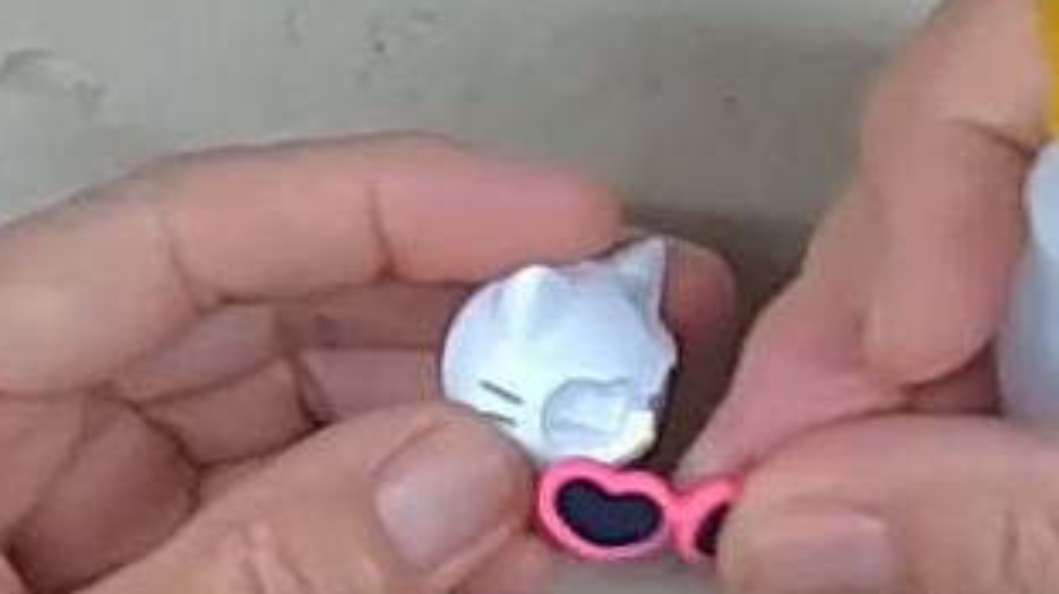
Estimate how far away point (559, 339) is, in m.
0.19
